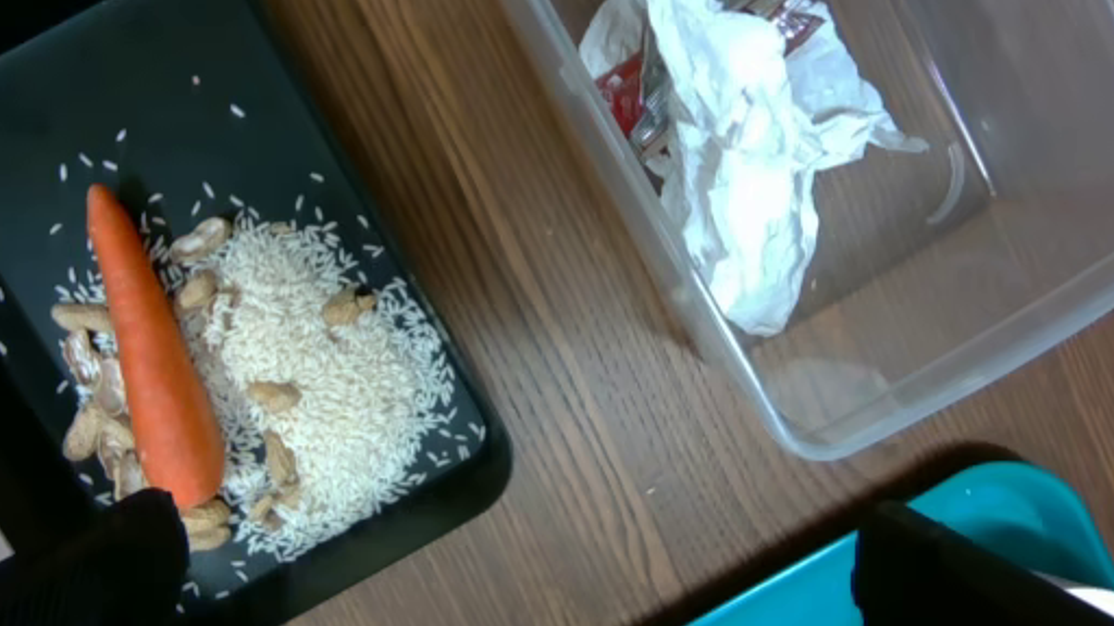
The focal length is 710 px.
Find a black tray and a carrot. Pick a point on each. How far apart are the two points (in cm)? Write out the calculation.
Black tray: at (38, 59), depth ~ 29.2 cm
Carrot: at (179, 442), depth ~ 28.1 cm
Offset across the image ~ 17.0 cm
Depth offset = 29.2 - 28.1 = 1.1 cm
Distance = sqrt(offset across the image**2 + depth offset**2) = sqrt(17.0**2 + 1.1**2) = 17.0 cm
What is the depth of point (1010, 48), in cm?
29.2
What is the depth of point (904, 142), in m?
0.316
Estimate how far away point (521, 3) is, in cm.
25.0
